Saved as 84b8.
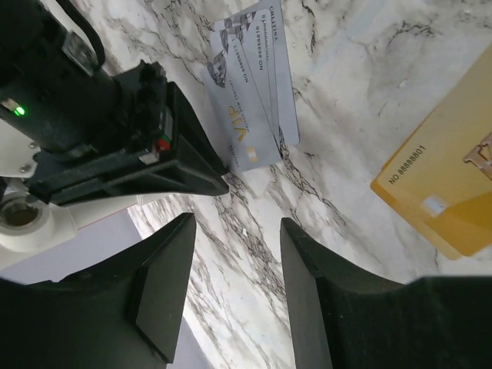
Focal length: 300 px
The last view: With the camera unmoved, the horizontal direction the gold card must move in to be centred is left.
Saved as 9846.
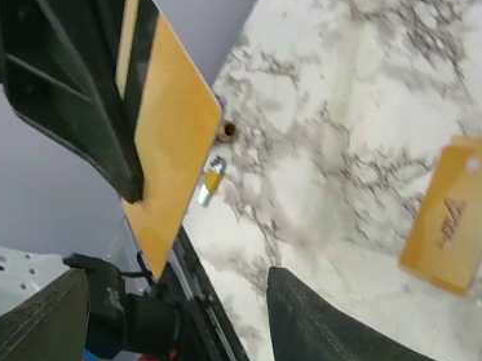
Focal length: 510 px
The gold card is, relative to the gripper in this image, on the right.
